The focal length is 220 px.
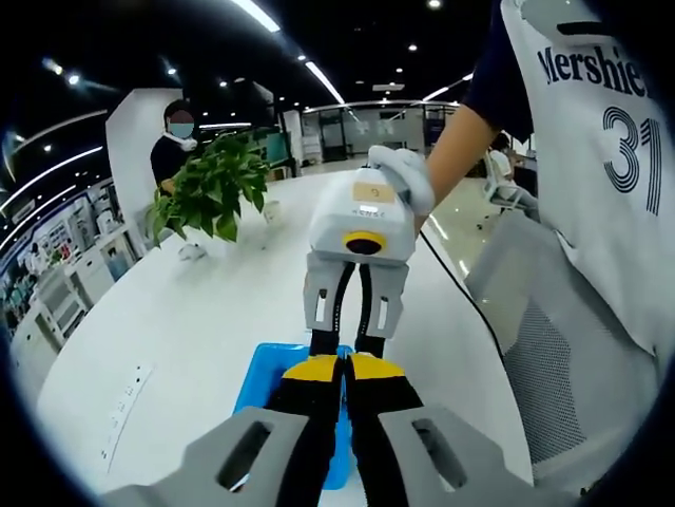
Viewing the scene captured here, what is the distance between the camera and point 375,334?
0.166 m

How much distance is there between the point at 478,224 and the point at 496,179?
27.56 inches

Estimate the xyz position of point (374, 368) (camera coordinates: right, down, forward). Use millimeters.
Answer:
(16, 53, 94)

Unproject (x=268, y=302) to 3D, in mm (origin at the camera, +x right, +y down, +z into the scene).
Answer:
(-141, 93, 410)

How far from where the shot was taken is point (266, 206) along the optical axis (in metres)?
0.733

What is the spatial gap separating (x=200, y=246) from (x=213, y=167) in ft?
0.915

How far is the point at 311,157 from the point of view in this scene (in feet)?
19.545

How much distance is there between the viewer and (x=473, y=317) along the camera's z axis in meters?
0.306

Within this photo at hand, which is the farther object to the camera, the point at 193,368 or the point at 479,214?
the point at 479,214

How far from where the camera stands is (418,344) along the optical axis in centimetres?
28.6

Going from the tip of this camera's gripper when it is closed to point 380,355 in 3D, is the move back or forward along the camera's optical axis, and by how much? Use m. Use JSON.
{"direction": "forward", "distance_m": 0.047}

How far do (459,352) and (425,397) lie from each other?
0.281 feet

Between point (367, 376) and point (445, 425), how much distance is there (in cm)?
4.6

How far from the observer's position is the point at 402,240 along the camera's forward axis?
14.5 cm

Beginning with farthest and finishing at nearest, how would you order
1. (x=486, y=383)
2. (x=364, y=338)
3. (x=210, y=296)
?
1. (x=210, y=296)
2. (x=486, y=383)
3. (x=364, y=338)

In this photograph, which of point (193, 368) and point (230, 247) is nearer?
point (193, 368)

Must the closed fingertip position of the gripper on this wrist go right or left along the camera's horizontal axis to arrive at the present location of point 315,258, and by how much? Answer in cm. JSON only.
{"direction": "left", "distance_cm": 2.5}

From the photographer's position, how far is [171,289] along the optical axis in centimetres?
48.4

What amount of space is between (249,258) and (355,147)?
602.8 cm

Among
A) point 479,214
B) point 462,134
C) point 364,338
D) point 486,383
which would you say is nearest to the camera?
point 364,338

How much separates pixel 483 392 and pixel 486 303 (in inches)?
7.50

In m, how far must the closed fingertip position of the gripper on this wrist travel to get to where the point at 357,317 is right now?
0.242

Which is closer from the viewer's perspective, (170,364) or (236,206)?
(170,364)

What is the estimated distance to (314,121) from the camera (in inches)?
218.08

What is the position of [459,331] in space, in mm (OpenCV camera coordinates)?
(180, 116, 289)

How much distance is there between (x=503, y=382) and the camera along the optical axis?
0.639 feet

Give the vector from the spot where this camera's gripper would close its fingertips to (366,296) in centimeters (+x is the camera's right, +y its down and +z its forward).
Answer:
(1.8, -2.4, 6.7)
